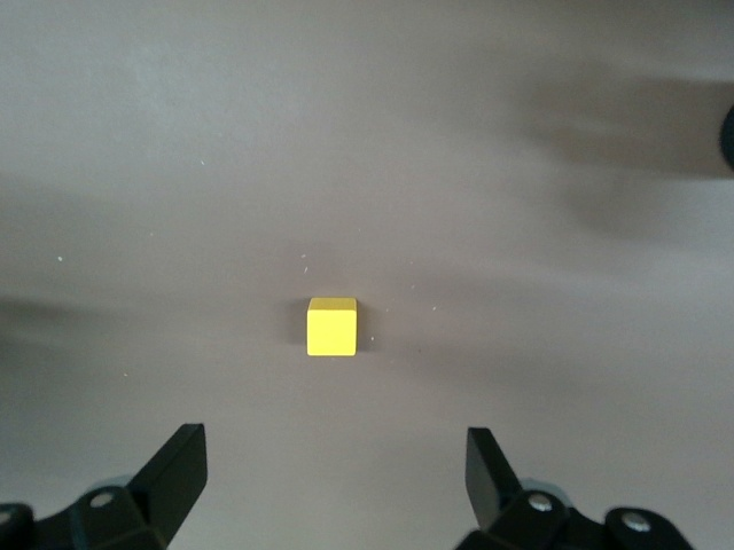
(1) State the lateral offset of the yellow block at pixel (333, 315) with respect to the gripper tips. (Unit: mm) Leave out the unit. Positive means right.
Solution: -23
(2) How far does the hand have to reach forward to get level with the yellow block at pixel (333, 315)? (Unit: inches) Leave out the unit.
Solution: 11.1
